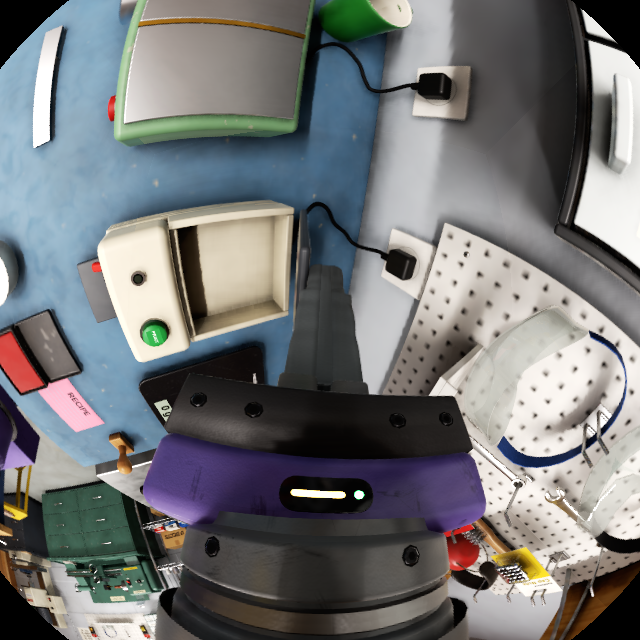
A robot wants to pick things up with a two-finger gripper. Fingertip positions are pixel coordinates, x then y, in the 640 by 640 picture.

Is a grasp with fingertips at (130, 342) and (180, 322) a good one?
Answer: Yes

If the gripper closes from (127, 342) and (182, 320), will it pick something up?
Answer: Yes

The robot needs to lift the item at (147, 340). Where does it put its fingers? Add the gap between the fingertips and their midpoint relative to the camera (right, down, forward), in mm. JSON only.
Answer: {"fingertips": [[132, 332], [176, 329]], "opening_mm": 48, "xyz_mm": [-163, 11, 204]}

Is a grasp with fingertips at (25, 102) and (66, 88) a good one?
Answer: Yes

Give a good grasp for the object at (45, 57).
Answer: [[29, 91], [63, 76]]

